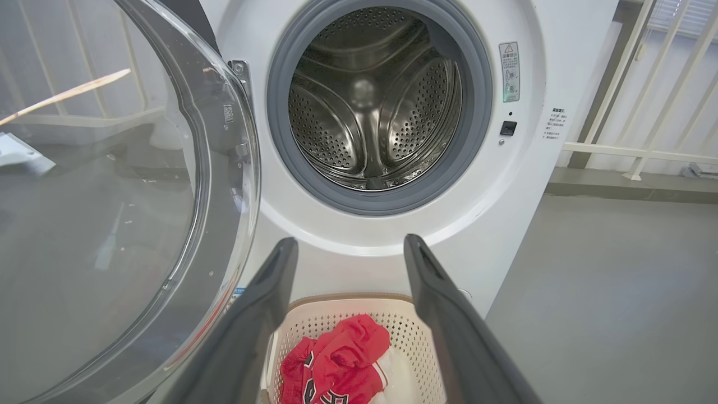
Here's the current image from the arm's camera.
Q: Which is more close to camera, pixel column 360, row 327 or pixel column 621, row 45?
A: pixel column 360, row 327
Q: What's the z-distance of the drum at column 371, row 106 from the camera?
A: 66.9 cm
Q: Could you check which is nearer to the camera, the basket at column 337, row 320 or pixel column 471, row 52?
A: pixel column 471, row 52
